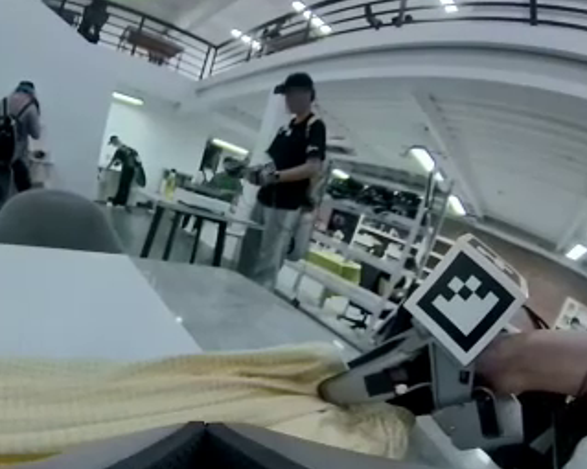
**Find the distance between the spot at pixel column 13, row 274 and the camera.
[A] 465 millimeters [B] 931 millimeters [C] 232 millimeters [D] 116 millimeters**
[C]

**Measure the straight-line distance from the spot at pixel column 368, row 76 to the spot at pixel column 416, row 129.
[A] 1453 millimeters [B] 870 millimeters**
[A]

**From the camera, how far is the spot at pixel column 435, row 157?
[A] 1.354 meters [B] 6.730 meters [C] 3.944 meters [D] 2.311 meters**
[C]

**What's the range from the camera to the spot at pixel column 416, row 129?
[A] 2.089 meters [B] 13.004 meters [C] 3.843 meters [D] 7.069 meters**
[C]

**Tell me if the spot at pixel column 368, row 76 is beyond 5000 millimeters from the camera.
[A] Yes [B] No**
[B]

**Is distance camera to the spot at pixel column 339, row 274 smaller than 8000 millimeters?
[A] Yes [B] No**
[A]

